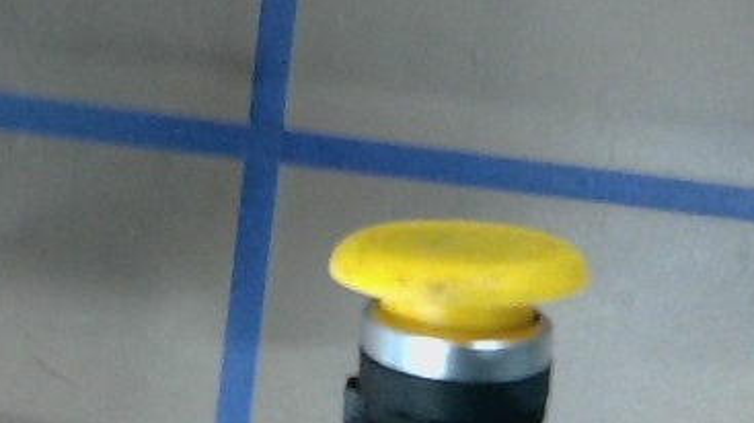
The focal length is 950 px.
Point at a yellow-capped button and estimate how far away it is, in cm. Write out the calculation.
Pixel: (463, 278)
Endpoints: (329, 265), (583, 288)
Size in the image = sqrt((583 - 329)**2 + (288 - 265)**2) = 255 px
True size ~ 4.1 cm
Depth = focal length * true size / size in the image = 950 * 4.1 / 255 = 15.3 cm
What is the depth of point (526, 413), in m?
0.142
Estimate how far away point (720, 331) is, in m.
0.298
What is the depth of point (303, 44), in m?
0.265
